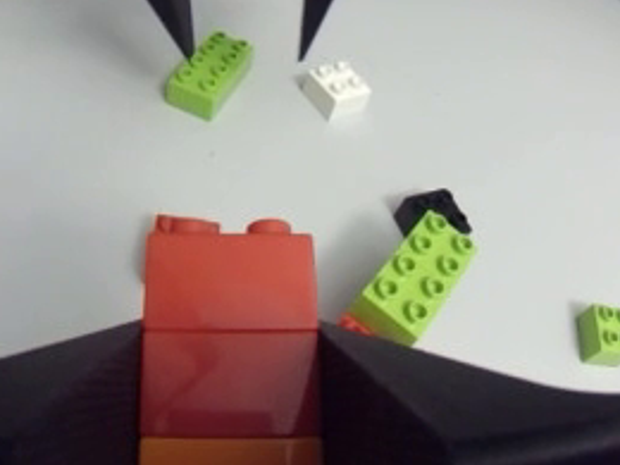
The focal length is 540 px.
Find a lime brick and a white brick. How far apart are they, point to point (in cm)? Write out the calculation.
Lime brick: pixel (208, 72), depth ≈ 32.9 cm
White brick: pixel (335, 89), depth ≈ 33.5 cm
Gap across the image ≈ 8.0 cm
Depth gap = 33.5 − 32.9 = 0.6 cm
Straight-line distance = √(gap across the image² + depth gap²) = √(8.0² + 0.6²) = 8.0 cm
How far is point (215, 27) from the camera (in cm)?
39.5
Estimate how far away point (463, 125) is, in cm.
37.0
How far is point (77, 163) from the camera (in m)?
0.295
